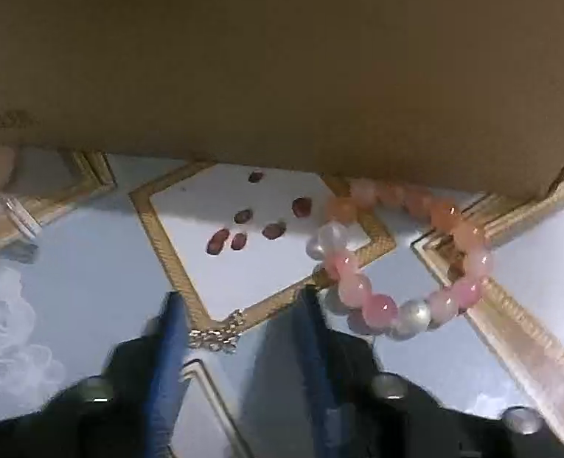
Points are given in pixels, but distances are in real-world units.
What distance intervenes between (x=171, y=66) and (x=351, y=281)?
0.081 m

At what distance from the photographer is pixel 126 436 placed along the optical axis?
71 millimetres

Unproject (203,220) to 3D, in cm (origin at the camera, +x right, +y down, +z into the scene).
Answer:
(-2.6, -0.3, 15.1)

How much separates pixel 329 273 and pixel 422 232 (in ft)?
0.114

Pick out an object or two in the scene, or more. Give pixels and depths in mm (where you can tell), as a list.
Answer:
- pink bead bracelet (405,259)
- box wall (257,1): 98 mm

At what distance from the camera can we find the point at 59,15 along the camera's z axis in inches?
4.28

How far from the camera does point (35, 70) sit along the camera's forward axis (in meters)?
0.132

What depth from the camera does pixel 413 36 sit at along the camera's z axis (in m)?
0.099

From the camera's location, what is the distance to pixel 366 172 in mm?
150

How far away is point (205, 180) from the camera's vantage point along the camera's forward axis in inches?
6.30

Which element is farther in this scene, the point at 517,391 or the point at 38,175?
the point at 38,175

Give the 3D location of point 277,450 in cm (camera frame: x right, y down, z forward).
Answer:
(0.0, 6.0, 11.1)

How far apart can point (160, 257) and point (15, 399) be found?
6.9 centimetres

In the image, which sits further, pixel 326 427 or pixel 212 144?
pixel 212 144

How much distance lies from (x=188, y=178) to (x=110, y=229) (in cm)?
3.4

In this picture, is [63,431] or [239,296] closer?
[63,431]

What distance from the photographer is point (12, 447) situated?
0.214 feet

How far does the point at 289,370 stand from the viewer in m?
0.123
